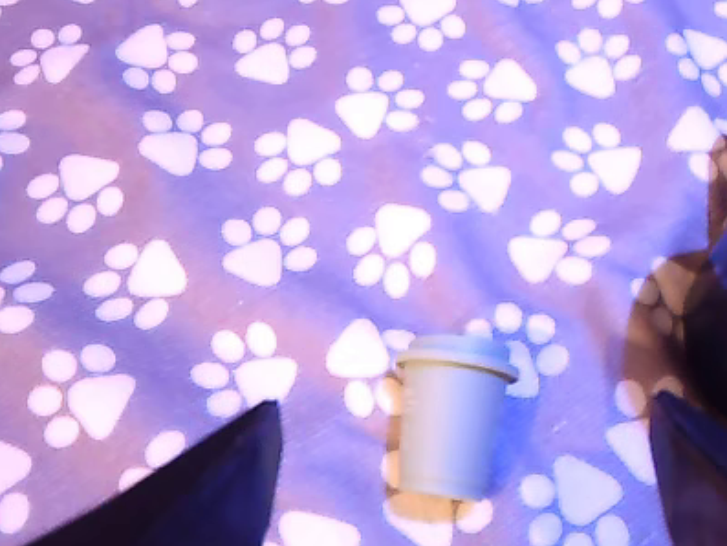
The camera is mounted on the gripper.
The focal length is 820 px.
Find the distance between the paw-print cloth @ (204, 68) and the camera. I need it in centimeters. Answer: Around 32.4 cm
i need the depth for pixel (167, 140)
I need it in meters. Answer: Around 0.308 m
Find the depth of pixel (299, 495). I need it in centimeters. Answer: Around 24.9 cm
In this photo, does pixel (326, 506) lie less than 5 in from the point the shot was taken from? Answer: No
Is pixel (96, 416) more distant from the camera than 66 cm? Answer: No
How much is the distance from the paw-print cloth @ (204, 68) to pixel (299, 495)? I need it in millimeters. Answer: Around 168 mm
